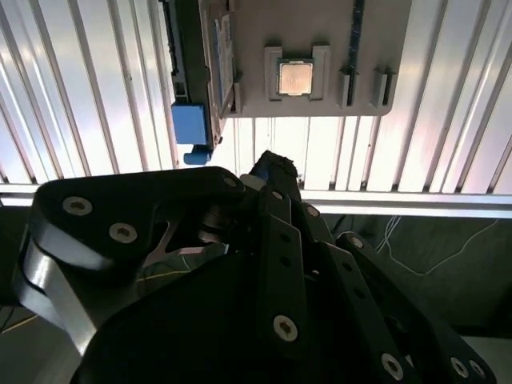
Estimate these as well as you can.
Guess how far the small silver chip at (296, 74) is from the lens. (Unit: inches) 12.5 in from the camera.
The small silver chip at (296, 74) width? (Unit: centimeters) Just about 3.2 cm.
